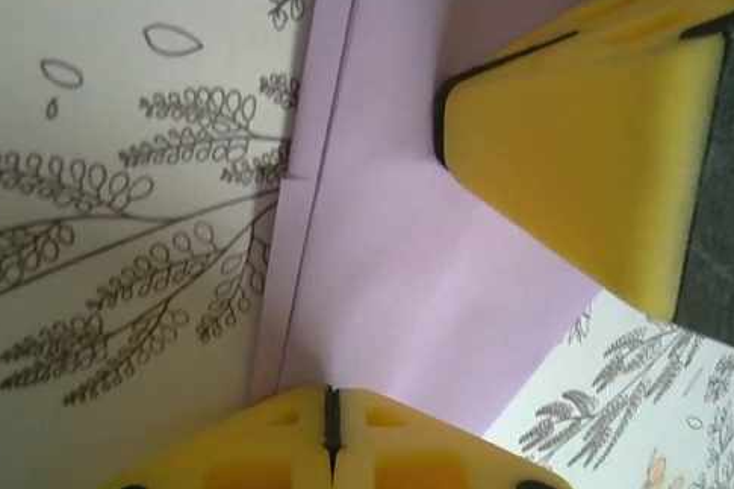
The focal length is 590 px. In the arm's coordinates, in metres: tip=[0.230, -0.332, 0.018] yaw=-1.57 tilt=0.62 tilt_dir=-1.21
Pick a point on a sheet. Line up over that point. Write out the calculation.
Sheet: at (436, 277)
Going straight down, the gripper lands at: (318, 407)
Error right in the image ≈ 0.023 m
Error up in the image ≈ 0.018 m
Image right, in the arm's axes = (cos(yaw), sin(yaw)) = (cos(-1.57), sin(-1.57)) = (0.001, -1.000)
Image up, in the arm's axes = (-sin(yaw), cos(yaw)) = (1.000, 0.001)
Move = error right · image right + error up · image up = 0.023 · (0.001, -1.000) + 0.018 · (1.000, 0.001) = (0.018, -0.023) m
Target = tip + move = (0.230, -0.332) + (0.018, -0.023) = (0.248, -0.355) m
Length of the move = √(0.018² + (-0.023)²) = 0.029 m
Lined up to begin with (within 0.02 m)? 0.029 ≥ 0.02, so no
